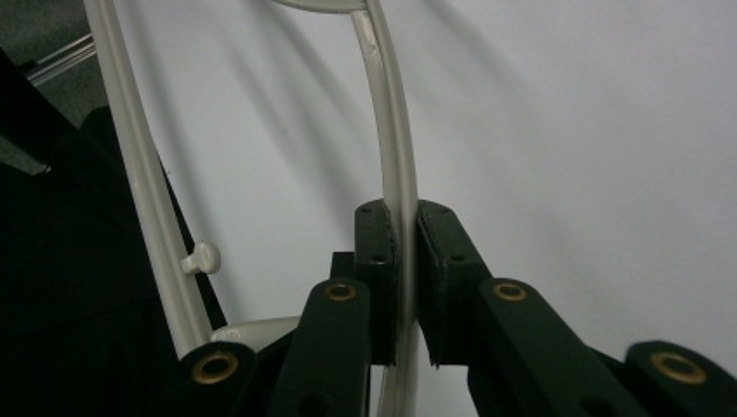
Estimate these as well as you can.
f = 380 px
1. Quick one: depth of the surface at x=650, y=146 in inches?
7.2 inches
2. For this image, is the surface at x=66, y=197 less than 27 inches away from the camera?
yes
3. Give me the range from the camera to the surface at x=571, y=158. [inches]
7.4 inches
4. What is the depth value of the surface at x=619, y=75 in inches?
7.8 inches
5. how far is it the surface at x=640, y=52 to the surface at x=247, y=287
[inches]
9.4 inches
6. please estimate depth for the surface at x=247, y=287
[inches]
7.3 inches
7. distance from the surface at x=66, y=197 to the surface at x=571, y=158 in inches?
15.0 inches
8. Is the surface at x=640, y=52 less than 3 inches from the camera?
no
